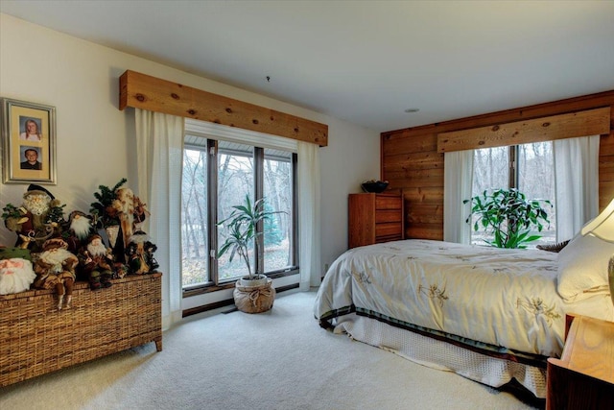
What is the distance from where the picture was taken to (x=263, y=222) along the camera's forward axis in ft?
12.0

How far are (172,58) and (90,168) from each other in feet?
3.65

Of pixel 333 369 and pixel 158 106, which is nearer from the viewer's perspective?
pixel 333 369

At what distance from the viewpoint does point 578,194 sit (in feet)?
10.9

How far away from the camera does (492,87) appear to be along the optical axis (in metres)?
3.16

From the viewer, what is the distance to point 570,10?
1.90 meters

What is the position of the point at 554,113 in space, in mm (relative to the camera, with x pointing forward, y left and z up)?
(3557, -2857, 1054)

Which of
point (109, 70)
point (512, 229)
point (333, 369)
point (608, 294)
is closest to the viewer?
point (608, 294)

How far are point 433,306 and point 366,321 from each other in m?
0.59

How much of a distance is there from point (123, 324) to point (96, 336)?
16 centimetres

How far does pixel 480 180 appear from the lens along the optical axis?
13.6 feet

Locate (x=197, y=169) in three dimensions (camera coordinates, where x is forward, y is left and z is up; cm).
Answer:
(312, 111, 36)

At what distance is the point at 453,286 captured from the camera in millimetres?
2078

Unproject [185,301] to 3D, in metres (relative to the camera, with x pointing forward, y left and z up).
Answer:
(2.93, 1.16, -0.92)

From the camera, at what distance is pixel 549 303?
1.71 meters

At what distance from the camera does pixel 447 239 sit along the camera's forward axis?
4.28m

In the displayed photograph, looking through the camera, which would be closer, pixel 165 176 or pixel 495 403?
pixel 495 403

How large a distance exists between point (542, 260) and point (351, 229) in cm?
243

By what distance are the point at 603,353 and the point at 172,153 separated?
2951 mm

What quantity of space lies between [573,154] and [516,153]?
576 mm

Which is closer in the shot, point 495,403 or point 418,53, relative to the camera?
point 495,403

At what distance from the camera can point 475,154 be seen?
13.6ft

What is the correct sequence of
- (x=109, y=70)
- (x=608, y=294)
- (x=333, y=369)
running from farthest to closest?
(x=109, y=70) → (x=333, y=369) → (x=608, y=294)
